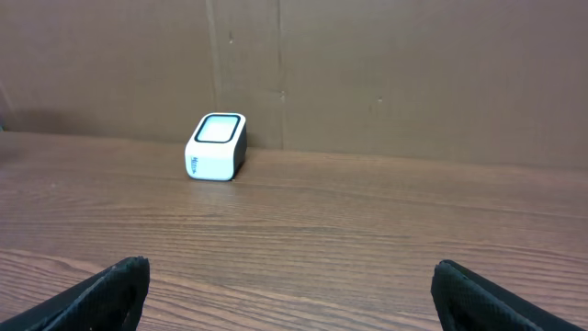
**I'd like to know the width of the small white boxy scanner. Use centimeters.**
11.1

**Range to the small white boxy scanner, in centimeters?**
52.0

